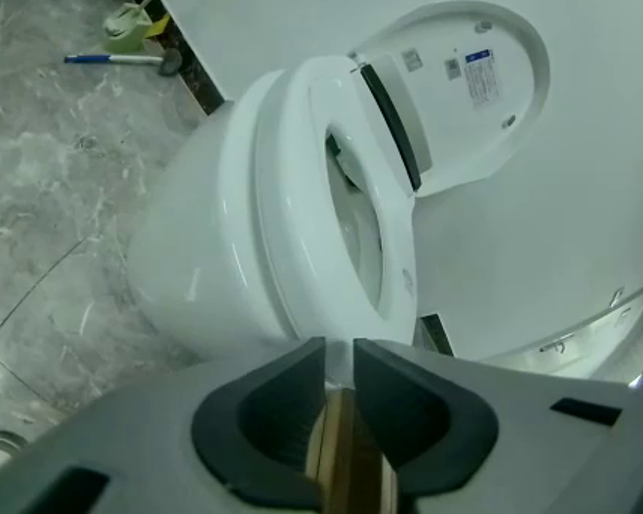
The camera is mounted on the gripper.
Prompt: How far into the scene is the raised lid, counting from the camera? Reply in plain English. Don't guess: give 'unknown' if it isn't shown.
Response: Its depth is about 408mm.

